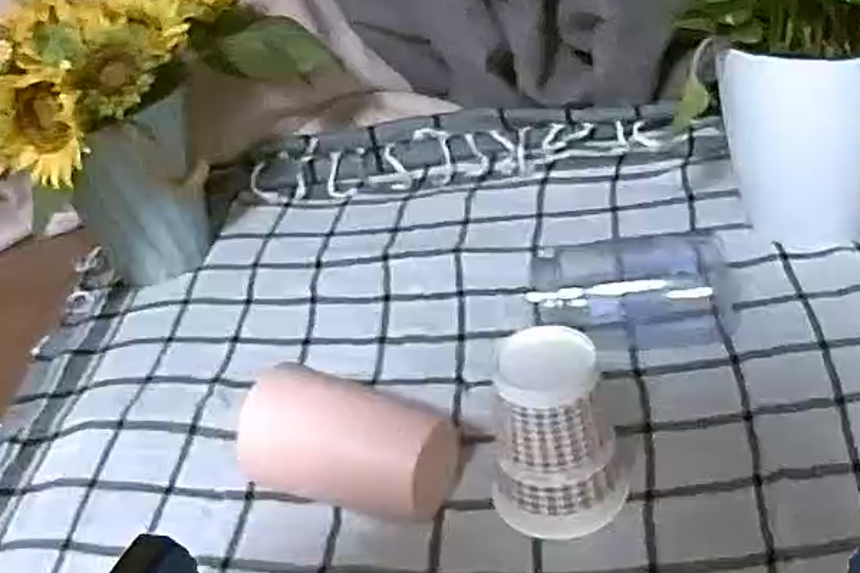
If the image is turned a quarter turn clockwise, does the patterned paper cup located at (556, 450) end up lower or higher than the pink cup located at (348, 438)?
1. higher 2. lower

2. lower

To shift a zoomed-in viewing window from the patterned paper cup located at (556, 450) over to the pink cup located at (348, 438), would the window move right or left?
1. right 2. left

2. left

